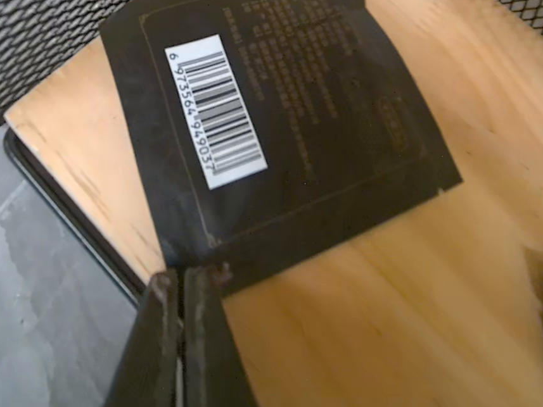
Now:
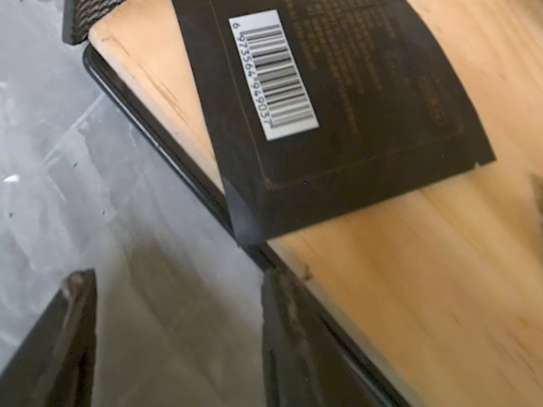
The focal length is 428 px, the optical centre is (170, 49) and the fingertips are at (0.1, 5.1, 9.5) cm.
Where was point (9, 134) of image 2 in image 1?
out of view
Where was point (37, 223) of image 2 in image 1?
out of view
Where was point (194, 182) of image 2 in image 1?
[122, 280]
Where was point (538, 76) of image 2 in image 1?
[534, 125]
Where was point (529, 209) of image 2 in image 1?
[522, 289]
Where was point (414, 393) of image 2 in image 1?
out of view
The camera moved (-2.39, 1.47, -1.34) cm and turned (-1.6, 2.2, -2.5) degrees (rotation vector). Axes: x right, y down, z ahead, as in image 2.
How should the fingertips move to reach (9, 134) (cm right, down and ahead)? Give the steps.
Same point in image 1: out of view, so can't triangulate
Depth ≈ 11.7 cm
Right of the camera = (x - centre x) × depth / focal length = (9 - 170) × 11.7 / 428 = -4.4 cm
Down from the camera = (y - centre y) × depth / focal length = (134 - 49) × 11.7 / 428 = 2.3 cm
From the fingertips = (right, down, depth) - fingertips = (-4.4, 2.3, 11.7) - (0.1, 5.1, 9.5) = (-4.5, -2.8, 2.2) cm
Between the fingers? no
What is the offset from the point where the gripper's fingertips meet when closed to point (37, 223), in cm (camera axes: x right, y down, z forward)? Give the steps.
Same point in image 1: out of view, so can't triangulate
Depth ≈ 11.0 cm
Right of the camera ≈ -3.4 cm
Down from the camera ≈ 4.2 cm
From the fingertips = (right, down, depth) - fingertips = (-3.4, 4.2, 11.0) - (0.1, 5.1, 9.5) = (-3.5, -0.9, 1.5) cm
Between the fingers? no
